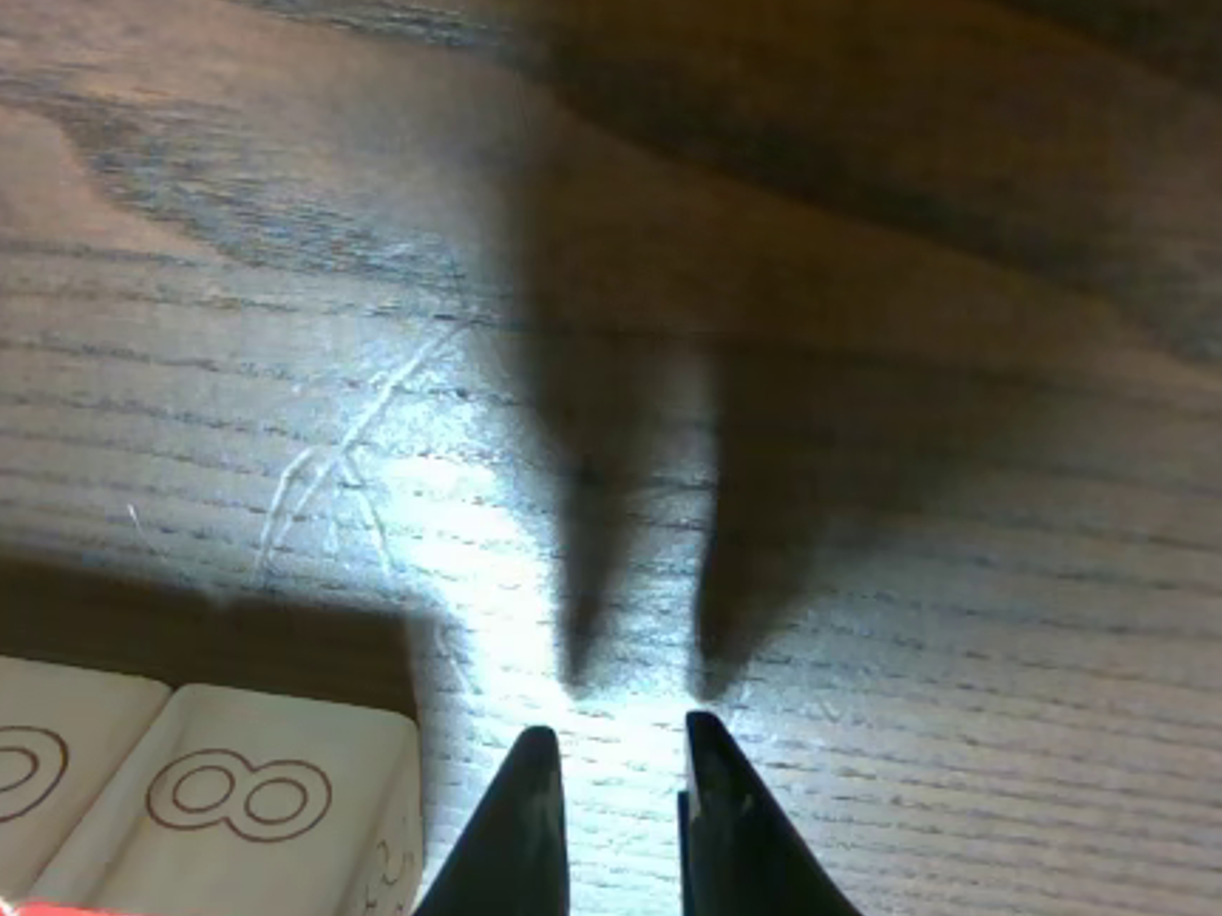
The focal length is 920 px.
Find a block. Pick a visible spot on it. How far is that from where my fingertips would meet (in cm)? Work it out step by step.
Where the fingertips would meet: pixel (593, 798), depth ≈ 9.5 cm
Block: pixel (248, 835), depth ≈ 9.2 cm
Forward = object depth - fingertip depth = 9.2 - 9.5 = -0.3 cm
Right of the fingertips ≈ -3.5 cm
Down from the fingertips ≈ 0.3 cm
Total distance = √(forward² + right² + down²) = √((-0.3)² + (-3.5)² + 0.3²) = 3.5 cm
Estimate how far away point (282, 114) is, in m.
0.078
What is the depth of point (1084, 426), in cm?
8.3
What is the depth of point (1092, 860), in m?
0.108
